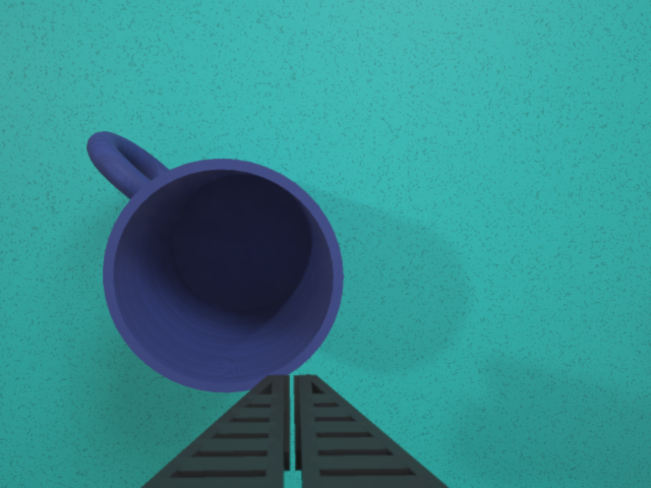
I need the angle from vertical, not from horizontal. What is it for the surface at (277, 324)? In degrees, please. 1
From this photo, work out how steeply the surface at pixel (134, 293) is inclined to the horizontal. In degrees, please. 89
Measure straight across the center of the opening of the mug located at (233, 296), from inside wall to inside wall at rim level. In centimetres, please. 7.3
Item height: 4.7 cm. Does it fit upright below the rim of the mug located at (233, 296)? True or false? True.
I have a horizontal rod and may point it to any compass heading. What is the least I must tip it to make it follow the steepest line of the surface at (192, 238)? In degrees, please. 0
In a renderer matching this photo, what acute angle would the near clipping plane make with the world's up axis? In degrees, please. 79
